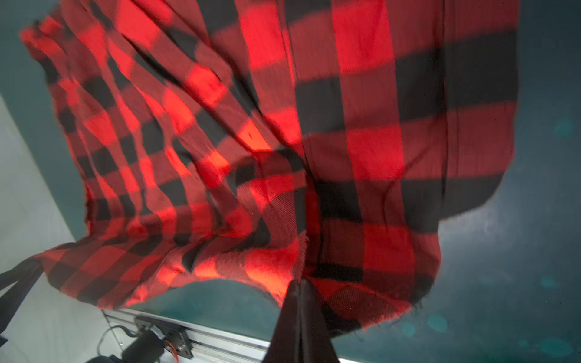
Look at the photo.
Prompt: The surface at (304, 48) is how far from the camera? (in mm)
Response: 161

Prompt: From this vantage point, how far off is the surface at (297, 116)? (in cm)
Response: 18.2

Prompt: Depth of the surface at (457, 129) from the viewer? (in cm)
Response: 13.5

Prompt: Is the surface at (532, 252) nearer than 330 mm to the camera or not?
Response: Yep.

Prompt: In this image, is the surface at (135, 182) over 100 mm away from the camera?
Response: Yep.

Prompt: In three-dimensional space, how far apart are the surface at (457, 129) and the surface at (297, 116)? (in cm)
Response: 11.7

